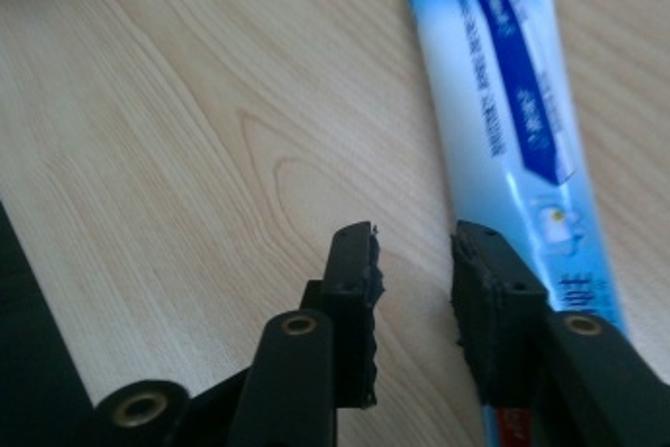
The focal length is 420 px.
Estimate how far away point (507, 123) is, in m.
0.121
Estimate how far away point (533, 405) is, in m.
0.075
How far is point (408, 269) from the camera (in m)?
0.139
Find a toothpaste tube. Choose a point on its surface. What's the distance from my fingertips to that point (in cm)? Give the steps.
Where the fingertips would meet: pixel (411, 257), depth ~ 11.2 cm
Toothpaste tube: pixel (492, 47), depth ~ 13.3 cm
Ahead = object depth - fingertip depth = 13.3 - 11.2 = 2.1 cm
Right of the fingertips ~ 2.7 cm
Down from the fingertips ~ -6.5 cm
Straight-line distance = sqrt(ahead**2 + right**2 + down**2) = sqrt(2.1**2 + 2.7**2 + (-6.5)**2) = 7.3 cm
